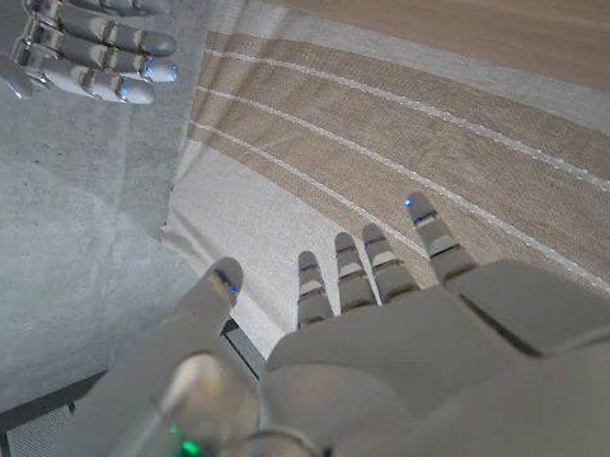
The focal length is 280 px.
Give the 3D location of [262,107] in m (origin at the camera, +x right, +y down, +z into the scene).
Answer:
(-0.119, -0.310, 0.795)

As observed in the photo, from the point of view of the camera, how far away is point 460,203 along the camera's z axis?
505 mm

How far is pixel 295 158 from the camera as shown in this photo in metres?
0.728

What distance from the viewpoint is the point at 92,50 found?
0.209 m

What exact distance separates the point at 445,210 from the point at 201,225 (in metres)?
0.796

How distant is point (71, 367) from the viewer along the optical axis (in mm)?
1210

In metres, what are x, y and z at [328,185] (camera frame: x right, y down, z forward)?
(0.055, -0.092, 0.672)

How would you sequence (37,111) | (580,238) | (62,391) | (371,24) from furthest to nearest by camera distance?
(62,391), (37,111), (371,24), (580,238)

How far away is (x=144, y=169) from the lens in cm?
101.7

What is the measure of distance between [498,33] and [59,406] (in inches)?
72.29

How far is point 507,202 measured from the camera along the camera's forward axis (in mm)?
465

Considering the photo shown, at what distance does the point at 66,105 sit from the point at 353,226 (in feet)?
2.759

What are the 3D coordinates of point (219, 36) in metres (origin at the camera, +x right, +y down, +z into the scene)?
(-0.269, -0.553, 0.897)

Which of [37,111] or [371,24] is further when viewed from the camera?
[37,111]

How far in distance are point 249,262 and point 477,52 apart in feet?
2.275

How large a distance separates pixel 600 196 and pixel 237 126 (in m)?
0.812

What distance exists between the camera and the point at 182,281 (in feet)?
4.691

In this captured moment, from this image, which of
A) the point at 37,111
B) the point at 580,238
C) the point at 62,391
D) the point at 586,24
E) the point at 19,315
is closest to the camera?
the point at 586,24

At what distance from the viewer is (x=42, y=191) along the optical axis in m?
0.833

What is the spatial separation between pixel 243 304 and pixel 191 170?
49.0cm

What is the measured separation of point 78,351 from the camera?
1.192 meters

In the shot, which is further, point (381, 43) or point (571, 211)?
point (381, 43)

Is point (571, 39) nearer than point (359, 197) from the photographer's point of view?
Yes
